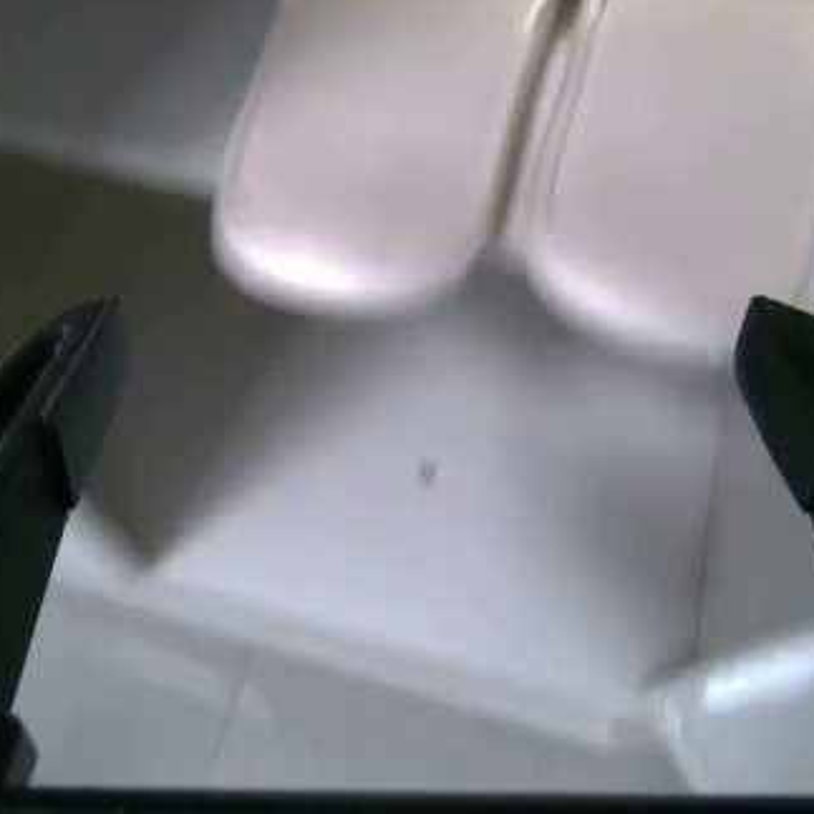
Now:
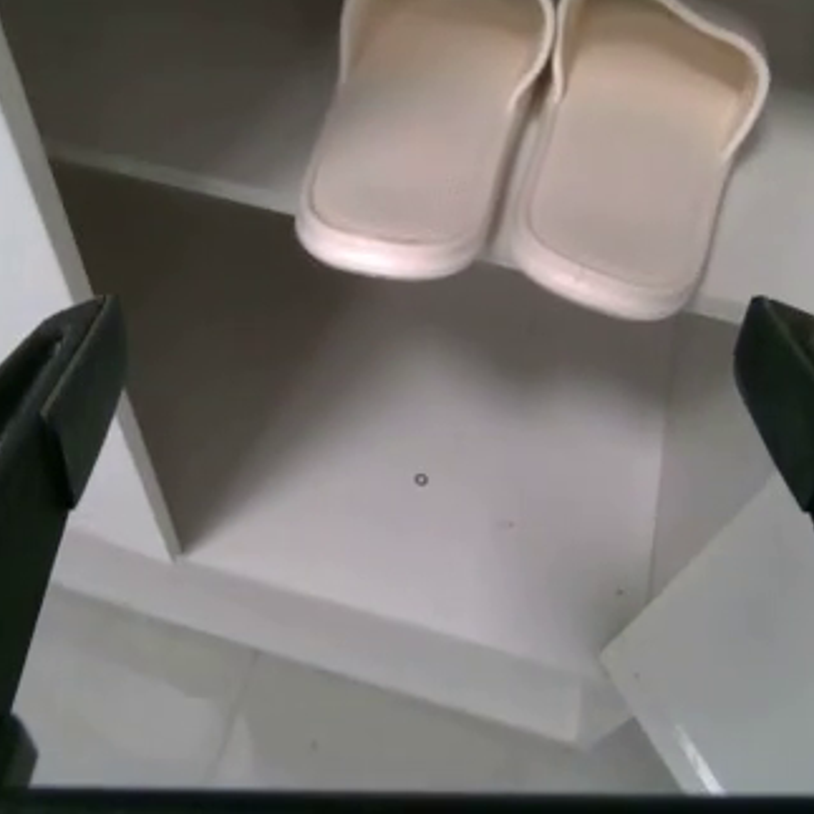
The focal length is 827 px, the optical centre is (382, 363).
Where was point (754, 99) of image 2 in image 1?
out of view
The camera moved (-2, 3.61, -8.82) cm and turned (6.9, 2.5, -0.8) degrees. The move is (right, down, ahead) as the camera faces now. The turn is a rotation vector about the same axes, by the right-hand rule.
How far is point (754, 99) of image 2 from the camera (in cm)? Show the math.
Match in image 1: out of view, so can't triangulate
Depth by eye ≈ 31.0 cm
